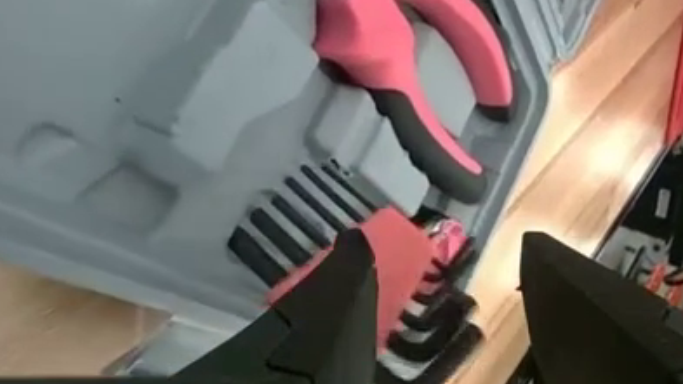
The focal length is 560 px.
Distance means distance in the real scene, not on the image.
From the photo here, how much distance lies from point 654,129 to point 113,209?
488 mm

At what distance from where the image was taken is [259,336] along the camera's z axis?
0.220ft

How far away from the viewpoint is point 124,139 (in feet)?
0.391

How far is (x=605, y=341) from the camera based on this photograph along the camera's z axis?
6.9cm

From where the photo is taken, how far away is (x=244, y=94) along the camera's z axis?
12.0 centimetres

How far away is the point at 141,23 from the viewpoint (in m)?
0.112

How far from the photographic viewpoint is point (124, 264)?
4.72 inches

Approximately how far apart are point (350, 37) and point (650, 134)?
1.433 ft

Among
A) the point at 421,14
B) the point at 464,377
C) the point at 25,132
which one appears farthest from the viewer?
the point at 464,377

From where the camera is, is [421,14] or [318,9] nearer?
[318,9]

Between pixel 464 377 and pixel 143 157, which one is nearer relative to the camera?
pixel 143 157

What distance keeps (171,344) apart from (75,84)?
0.071 metres

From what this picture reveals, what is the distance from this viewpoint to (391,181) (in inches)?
6.43

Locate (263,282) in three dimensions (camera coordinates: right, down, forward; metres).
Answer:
(-0.019, 0.022, 0.144)

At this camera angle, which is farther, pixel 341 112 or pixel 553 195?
pixel 553 195

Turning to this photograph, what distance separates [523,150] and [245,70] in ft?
0.445

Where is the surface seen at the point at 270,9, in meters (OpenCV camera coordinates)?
(-0.015, -0.039, 0.119)

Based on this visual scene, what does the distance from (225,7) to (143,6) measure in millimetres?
16

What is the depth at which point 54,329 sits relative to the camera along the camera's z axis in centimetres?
12.5

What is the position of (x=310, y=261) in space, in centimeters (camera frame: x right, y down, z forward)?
(-0.7, 1.7, 14.3)

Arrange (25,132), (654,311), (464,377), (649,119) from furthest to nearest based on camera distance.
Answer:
(649,119) → (464,377) → (25,132) → (654,311)

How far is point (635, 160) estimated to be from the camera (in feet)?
1.498

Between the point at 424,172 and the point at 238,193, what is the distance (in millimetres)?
67
